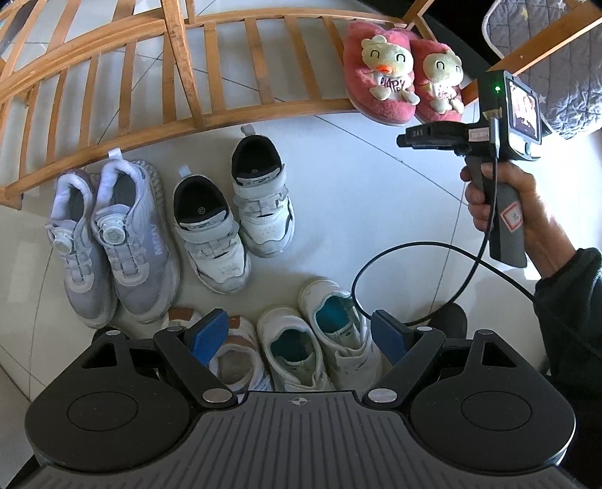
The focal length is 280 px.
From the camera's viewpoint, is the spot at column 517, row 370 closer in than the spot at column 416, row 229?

yep

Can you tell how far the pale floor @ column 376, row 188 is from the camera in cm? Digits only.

39.8

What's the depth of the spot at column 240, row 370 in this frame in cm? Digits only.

29.0

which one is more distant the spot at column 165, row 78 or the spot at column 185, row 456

spot at column 165, row 78

